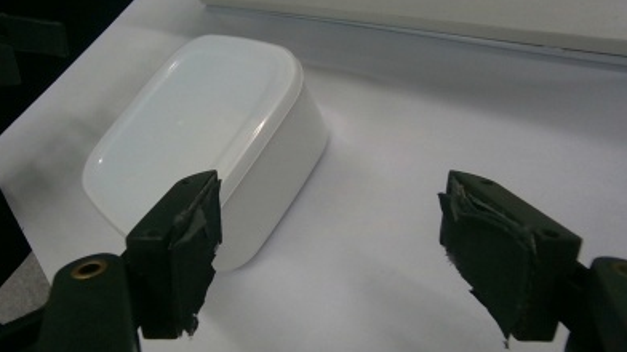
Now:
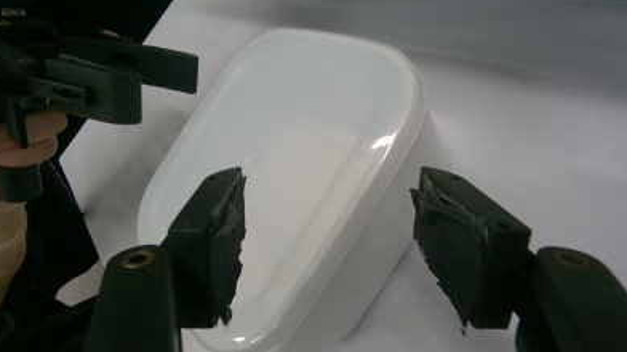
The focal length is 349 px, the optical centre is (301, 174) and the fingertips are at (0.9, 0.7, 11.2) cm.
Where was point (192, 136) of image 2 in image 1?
[135, 108]
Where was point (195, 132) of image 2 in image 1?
[138, 104]
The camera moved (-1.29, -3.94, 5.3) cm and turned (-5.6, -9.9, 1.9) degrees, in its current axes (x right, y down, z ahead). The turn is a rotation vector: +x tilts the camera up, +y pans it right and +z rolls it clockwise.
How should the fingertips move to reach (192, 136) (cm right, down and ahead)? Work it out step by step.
Same point in image 1: (135, 108)
Lens distortion: small
Without the rotation = (135, 108) rotated by (5.6, 9.9, -1.9) degrees = (199, 82)
Disparity in y = 82 − 136 = -54 px
Pixels from centre = 82 − 174 = -92 px
Depth = (focal length × move down − pixels from centre × move ahead) / disparity = (349 × (-3.94) − (-92) × 5.3) / (-54) = (-1375.06 − (-487.6)) / (-54) = -887.46 / (-54) = 16.4 cm
Right of the camera = (x − centre x) × depth / focal length = (192 − 301) × 16.4 / 349 = -5.1 cm
Down from the camera = (y − centre y) × depth / focal length = (136 − 174) × 16.4 / 349 = -1.8 cm
Offset = (right, down, depth) − fingertips = (-5.1, -1.8, 16.4) − (0.9, 0.7, 11.2) = (-6.0, -2.5, 5.2) cm
Would closing now pinch that exact spot? no
